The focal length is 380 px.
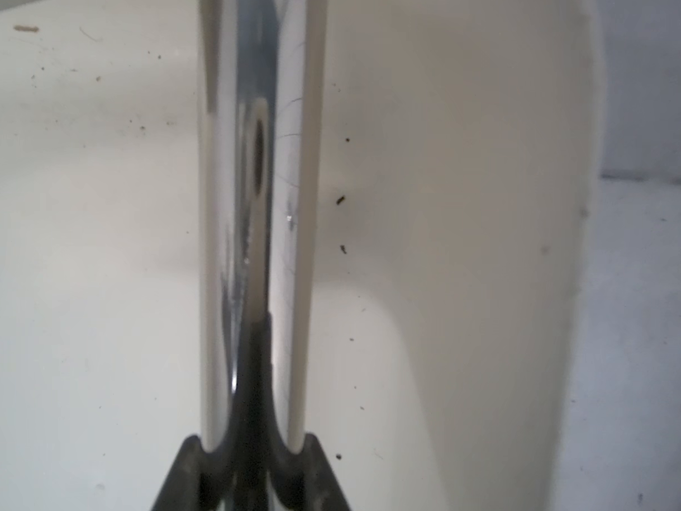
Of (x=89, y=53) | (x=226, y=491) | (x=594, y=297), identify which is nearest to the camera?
(x=226, y=491)

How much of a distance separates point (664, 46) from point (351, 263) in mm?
112

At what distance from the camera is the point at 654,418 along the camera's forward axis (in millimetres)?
167

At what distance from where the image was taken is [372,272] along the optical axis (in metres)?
0.14

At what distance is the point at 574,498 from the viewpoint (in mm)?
172

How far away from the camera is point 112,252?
125 mm

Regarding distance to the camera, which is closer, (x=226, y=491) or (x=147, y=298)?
(x=226, y=491)

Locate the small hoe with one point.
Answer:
(258,185)

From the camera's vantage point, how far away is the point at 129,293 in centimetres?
12.9

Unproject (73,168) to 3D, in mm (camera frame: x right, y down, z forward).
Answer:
(-96, -29, 117)

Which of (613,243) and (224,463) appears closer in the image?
(224,463)

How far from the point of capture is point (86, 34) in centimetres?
10.7

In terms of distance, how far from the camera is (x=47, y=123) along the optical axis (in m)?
0.11

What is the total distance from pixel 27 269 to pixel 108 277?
32mm

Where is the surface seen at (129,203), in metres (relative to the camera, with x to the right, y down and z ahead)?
(-0.076, -0.017, 0.123)

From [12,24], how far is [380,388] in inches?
7.04

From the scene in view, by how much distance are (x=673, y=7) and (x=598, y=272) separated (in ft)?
0.25

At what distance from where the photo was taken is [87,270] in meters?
0.12
